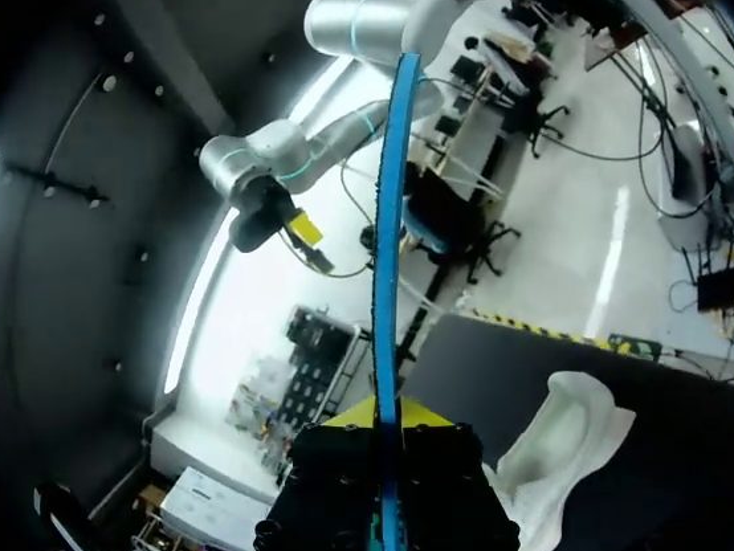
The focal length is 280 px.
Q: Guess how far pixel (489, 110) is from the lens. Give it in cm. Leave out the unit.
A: 331
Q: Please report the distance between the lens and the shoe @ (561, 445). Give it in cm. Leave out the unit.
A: 19
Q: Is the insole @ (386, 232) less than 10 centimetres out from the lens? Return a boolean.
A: true
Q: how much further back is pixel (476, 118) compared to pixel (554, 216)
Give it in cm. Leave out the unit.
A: 167
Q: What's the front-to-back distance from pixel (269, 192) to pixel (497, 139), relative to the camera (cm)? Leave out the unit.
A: 298
